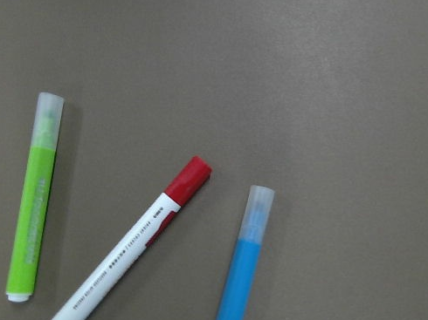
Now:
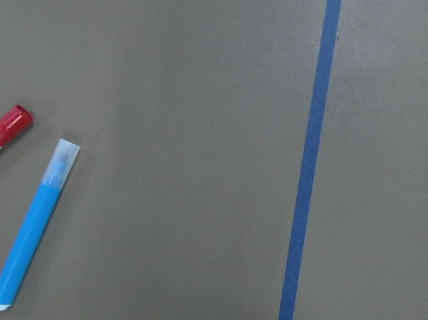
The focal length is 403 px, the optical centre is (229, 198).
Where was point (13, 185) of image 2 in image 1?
[198, 249]
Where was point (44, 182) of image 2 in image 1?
[245, 238]
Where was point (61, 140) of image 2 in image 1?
[254, 187]
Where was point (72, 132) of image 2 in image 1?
[258, 179]
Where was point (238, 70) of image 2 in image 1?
out of view
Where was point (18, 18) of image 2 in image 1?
[170, 61]
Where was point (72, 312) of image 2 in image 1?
out of view
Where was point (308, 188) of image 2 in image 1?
out of view
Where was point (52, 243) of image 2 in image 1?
[258, 309]
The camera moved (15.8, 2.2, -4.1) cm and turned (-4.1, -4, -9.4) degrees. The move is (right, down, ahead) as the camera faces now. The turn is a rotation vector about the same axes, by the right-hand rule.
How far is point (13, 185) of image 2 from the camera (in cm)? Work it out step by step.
Same point in image 1: (198, 249)
Lens distortion: small
Corrected for the turn = (198, 249) rotated by (4.1, 4, 9.4) degrees = (221, 217)
Parallax in x = 221 - 13 = 208 px
Pixels from centre = 221 - 229 = -8 px
Depth = (focal length · move right - pixels from centre · move ahead) / parallax = (403 · 15.8 - (-8) · (-4.1)) / 208 = (6367.4 - 32.8) / 208 = 6334.6 / 208 = 30.5 cm
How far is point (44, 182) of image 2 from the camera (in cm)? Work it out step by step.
Same point in image 1: (245, 238)
Lens distortion: small
Corrected for the turn = (245, 238) rotated by (4.1, 4, 9.4) degrees = (269, 214)
Parallax in x = 269 - 44 = 225 px
Pixels from centre = 269 - 229 = 40 px
Depth = (focal length · move right - pixels from centre · move ahead) / parallax = (403 · 15.8 - 40 · (-4.1)) / 225 = (6367.4 - (-164)) / 225 = 6531.4 / 225 = 29.0 cm
